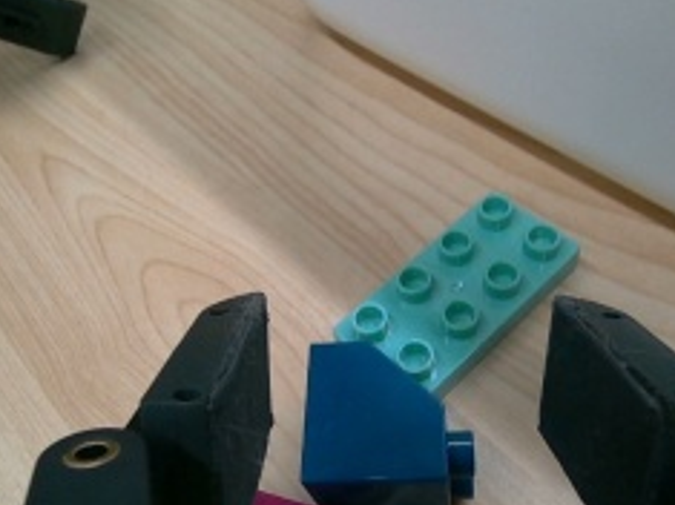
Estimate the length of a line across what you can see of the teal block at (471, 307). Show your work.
Actual span ≈ 3.2 cm
Opposite edges: (419, 253), (501, 337)
Span in the image = √((501 - 419)² + (337 - 253)²) = 117 px
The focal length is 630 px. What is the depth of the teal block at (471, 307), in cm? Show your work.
Depth = focal length · actual span / span in the image = 630 · 3.2 / 117 = 17.2 cm
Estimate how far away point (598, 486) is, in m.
0.09
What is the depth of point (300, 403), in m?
0.17
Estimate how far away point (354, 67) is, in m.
0.23
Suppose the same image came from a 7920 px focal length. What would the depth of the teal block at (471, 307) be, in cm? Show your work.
Depth = focal length · actual span / span in the image = 7920 · 3.2 / 117 = 216.6 cm
